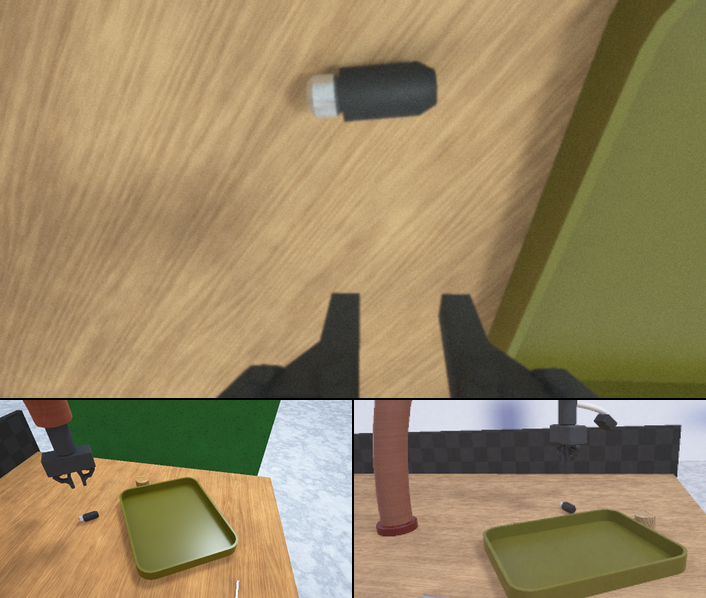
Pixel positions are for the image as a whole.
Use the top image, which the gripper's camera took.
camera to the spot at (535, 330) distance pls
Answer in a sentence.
In this image, the depth of the spot at (535, 330) is roughly 33.1cm.

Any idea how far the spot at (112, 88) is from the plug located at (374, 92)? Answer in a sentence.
Measured point to point, the spot at (112, 88) and the plug located at (374, 92) are 11.6cm apart.

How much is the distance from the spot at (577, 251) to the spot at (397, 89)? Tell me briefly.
Straight-line distance, the spot at (577, 251) to the spot at (397, 89): 15.6cm.

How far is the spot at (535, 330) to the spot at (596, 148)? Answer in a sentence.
From the spot at (535, 330) to the spot at (596, 148) it is 16.6cm.

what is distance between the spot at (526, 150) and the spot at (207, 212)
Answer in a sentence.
As the crow flies, the spot at (526, 150) to the spot at (207, 212) is 16.5cm.

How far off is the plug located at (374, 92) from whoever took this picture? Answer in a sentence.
The camera depth at the plug located at (374, 92) is 19.8cm.

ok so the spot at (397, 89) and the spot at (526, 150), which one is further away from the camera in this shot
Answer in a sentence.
Of the spot at (397, 89) and the spot at (526, 150), the one sitting further away is the spot at (526, 150).

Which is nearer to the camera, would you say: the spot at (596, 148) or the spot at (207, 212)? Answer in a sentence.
For the spot at (596, 148) versus the spot at (207, 212), closer to the camera is the spot at (596, 148).

